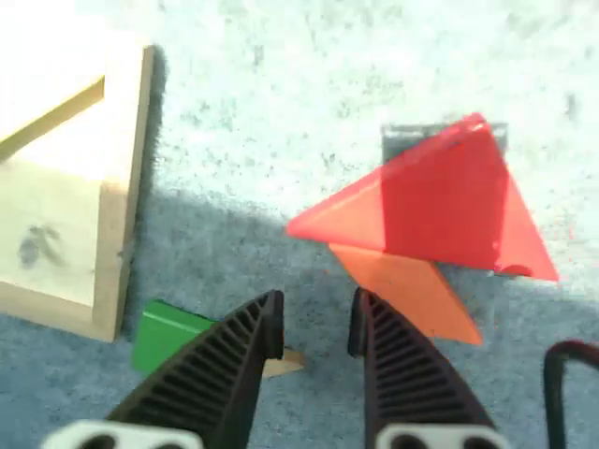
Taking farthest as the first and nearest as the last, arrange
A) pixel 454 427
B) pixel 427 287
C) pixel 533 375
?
pixel 533 375
pixel 427 287
pixel 454 427

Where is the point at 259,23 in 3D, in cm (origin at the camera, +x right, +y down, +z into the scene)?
(-1.4, -5.6, 11.7)

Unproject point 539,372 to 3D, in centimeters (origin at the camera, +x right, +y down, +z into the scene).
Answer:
(10.1, 6.5, 18.7)

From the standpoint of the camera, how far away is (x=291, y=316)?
7.03 inches

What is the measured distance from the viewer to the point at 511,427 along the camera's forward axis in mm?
209

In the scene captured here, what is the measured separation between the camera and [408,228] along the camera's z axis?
13.9 centimetres

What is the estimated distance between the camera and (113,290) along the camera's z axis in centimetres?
16.5

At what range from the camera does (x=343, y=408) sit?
0.209 meters

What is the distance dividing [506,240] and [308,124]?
75mm

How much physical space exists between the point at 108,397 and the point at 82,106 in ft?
0.506

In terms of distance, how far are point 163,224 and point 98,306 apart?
4.6 cm

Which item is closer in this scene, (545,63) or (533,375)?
(545,63)

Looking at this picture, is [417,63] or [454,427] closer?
[454,427]

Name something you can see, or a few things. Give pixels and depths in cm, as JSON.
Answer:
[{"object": "red triangle", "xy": [440, 201], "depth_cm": 13.3}]

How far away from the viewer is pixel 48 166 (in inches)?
5.71

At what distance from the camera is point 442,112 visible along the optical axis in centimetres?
12.8

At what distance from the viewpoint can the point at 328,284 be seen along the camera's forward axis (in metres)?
0.168

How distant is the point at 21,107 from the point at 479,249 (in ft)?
0.499
